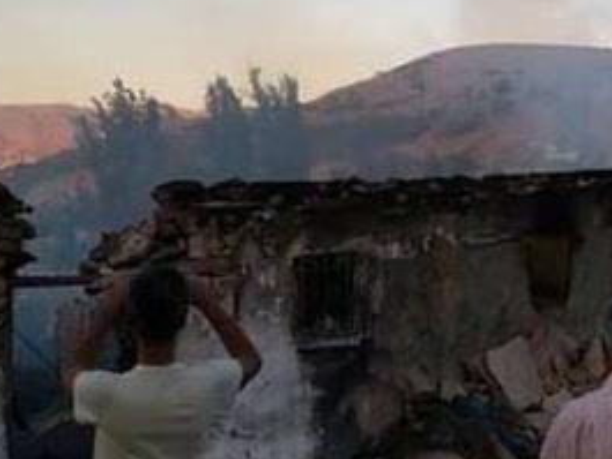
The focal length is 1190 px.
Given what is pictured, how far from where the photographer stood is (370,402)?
10.8 m

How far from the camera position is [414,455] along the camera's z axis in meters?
10.7

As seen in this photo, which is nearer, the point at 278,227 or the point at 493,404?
the point at 278,227

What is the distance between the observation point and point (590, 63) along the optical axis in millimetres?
64710

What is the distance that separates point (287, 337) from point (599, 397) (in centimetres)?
616

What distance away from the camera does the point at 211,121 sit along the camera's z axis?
4384cm

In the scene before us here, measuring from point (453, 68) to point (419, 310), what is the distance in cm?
5815

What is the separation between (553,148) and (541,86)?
1364cm

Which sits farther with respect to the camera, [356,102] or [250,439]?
[356,102]

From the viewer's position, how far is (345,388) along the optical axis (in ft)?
34.9

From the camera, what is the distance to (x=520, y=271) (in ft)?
41.0

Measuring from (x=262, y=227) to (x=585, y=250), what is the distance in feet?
16.1

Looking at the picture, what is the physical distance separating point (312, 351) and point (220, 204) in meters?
1.67

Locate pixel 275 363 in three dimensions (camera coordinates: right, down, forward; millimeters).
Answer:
(-238, 1098, 10022)

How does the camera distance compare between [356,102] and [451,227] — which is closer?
[451,227]

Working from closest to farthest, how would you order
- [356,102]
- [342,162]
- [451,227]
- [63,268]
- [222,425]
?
[222,425] < [451,227] < [63,268] < [342,162] < [356,102]

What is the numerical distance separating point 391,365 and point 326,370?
0.85 m

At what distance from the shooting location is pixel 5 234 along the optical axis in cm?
822

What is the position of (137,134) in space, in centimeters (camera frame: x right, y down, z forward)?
(-583, -332, 4190)

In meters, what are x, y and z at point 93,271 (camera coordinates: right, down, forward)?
(-1.59, 0.30, 9.21)

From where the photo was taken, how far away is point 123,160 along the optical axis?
40.8 meters

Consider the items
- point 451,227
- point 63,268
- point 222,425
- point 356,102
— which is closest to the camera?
point 222,425

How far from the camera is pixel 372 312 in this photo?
10847 millimetres
